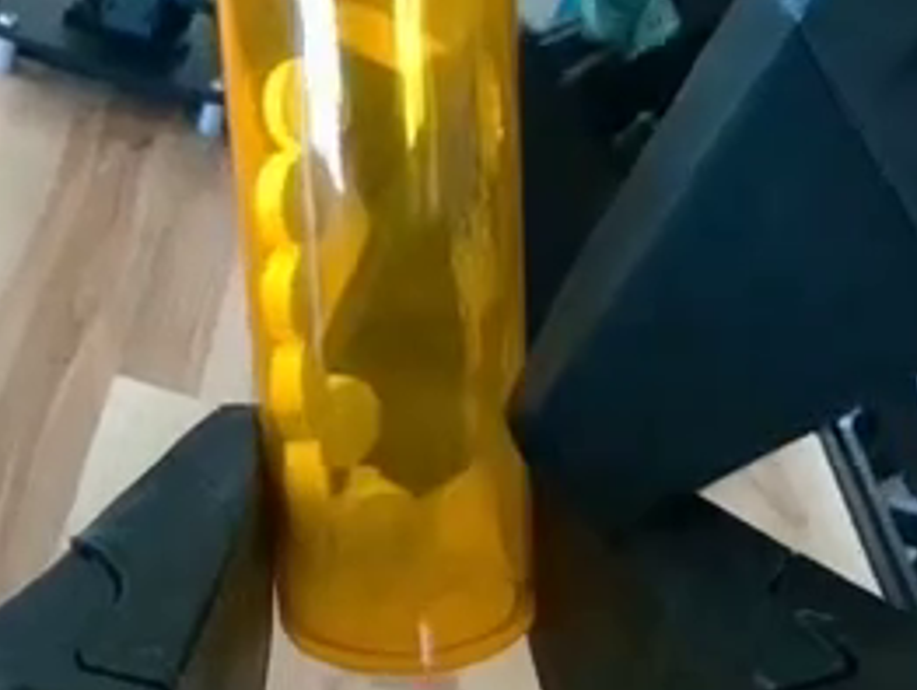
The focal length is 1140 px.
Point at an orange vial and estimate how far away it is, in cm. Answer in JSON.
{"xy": [372, 257], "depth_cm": 8.9}
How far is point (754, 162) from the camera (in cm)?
8.6
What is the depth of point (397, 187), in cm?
8.7
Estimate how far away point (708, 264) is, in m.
0.088
